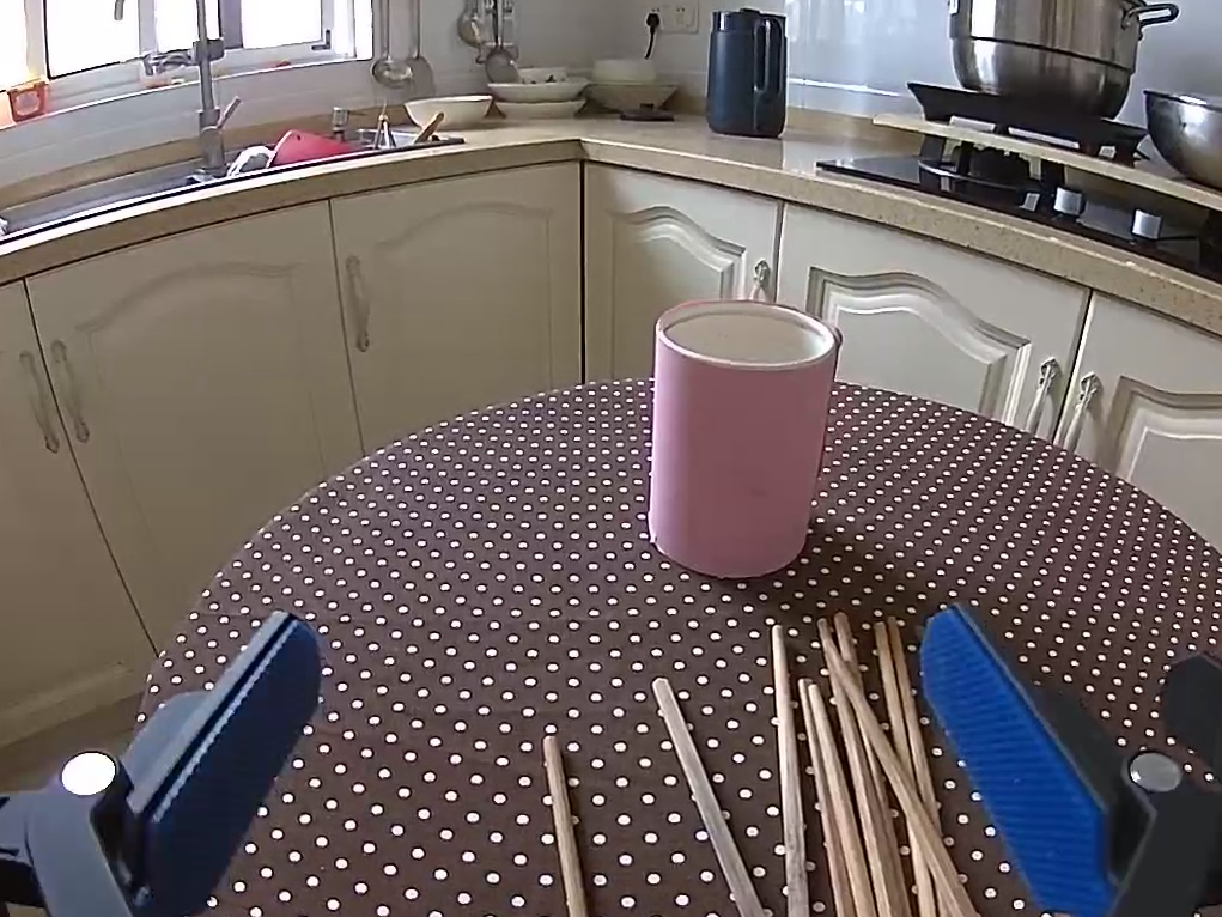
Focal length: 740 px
The pink cup near (742, 376) is approximately 8cm in width.
The length of the pink cup near (742, 376) is about 14cm.
Along the camera's viewing axis, the pink cup near (742, 376) is 30cm out.
